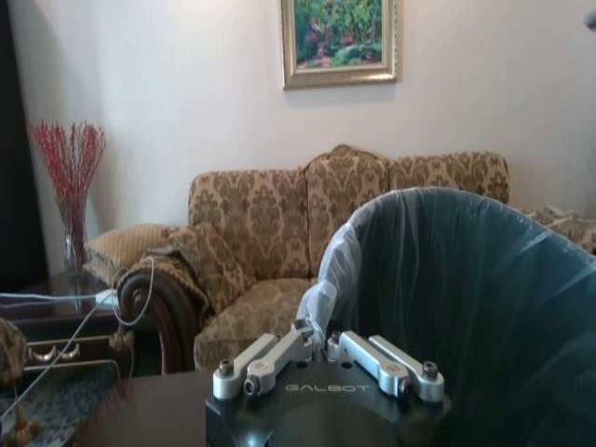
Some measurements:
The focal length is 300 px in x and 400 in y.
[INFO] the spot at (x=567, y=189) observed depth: 2.2m.
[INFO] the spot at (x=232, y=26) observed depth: 2.1m.
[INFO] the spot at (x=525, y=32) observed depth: 2.1m.
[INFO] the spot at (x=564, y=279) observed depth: 0.2m.
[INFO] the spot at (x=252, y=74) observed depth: 2.1m.
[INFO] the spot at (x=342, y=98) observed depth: 2.2m.
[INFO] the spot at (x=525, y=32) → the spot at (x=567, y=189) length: 0.9m.
